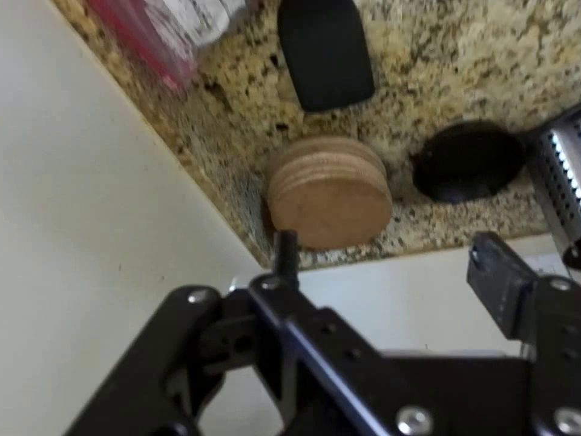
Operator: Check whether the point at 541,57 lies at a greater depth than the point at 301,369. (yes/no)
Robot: Yes
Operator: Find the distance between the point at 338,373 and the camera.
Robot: Approximately 82 millimeters.
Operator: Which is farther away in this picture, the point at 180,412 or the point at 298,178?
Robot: The point at 298,178 sits farther back.
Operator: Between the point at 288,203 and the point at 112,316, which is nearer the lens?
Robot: The point at 112,316, I think.
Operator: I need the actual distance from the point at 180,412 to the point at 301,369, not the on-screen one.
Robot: I'd say 28 millimeters.
